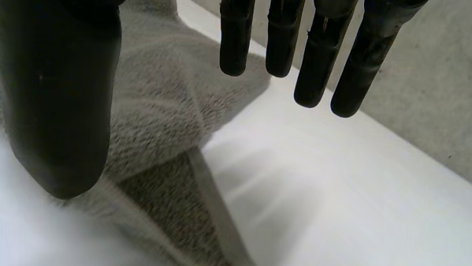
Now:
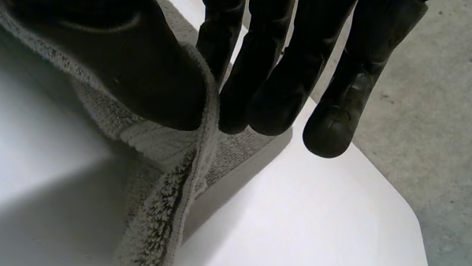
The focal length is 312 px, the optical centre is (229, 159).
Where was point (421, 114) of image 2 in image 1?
out of view
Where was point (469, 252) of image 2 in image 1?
out of view
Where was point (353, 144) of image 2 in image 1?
[469, 183]
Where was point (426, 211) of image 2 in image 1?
out of view
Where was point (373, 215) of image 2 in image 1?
out of view
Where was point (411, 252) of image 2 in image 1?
out of view
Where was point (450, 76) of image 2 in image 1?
out of view
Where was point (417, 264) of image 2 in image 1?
out of view
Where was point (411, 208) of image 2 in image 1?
out of view
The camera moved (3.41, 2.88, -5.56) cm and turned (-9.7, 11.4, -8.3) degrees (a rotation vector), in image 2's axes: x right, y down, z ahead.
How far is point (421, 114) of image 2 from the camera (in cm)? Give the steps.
Same point in image 1: out of view, so can't triangulate
Depth ≈ 59.8 cm
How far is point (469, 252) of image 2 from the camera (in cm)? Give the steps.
Same point in image 1: out of view, so can't triangulate
Depth ≈ 65.0 cm
